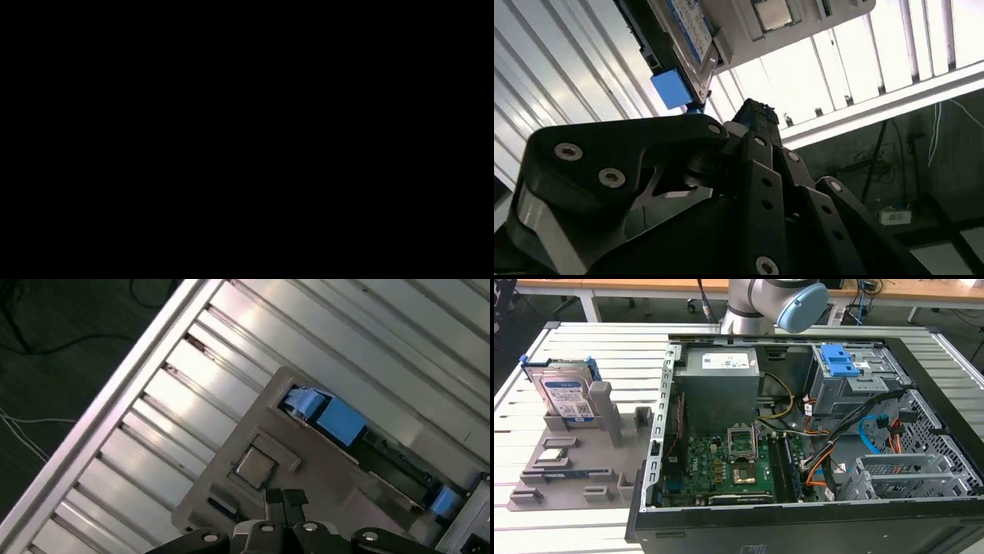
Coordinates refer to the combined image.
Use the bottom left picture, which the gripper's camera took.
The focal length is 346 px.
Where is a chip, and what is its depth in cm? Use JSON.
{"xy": [255, 466], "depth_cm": 35.8}
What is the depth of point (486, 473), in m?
0.37
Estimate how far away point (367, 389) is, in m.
0.38
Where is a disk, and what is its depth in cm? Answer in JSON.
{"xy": [331, 416], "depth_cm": 22.0}
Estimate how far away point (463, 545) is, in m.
0.35
